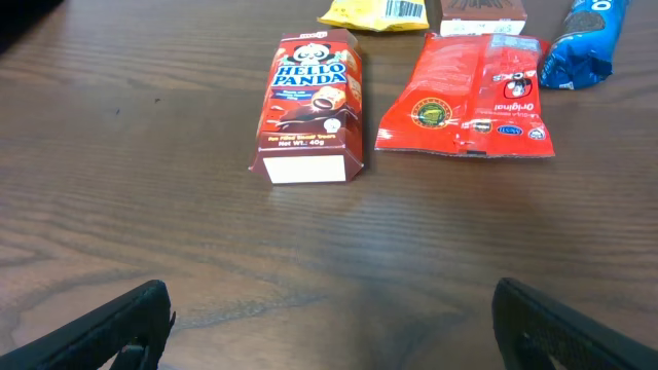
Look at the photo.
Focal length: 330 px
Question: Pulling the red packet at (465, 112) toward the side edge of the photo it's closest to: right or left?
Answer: right

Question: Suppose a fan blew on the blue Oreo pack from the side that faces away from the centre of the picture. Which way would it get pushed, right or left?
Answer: left

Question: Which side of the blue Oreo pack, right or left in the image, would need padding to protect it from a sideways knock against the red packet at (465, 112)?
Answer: left

